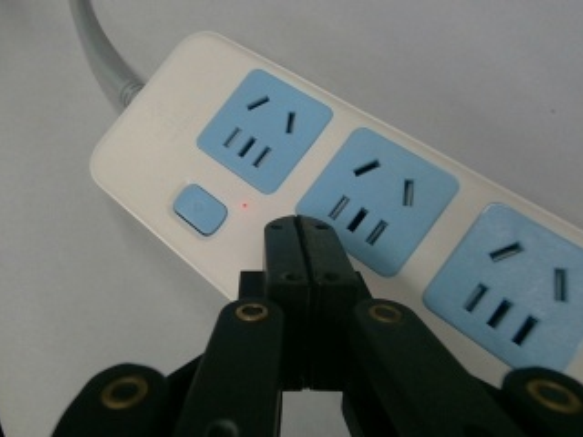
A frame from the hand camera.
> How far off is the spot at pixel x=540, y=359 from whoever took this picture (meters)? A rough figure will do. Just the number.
0.10
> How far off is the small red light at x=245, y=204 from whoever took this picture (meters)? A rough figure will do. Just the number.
0.12
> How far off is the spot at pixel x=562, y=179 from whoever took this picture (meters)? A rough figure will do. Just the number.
0.14
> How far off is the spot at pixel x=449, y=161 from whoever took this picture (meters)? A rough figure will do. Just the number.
0.11
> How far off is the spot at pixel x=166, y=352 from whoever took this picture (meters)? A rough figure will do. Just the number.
0.14
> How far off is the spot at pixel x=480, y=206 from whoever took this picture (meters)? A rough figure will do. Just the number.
0.11
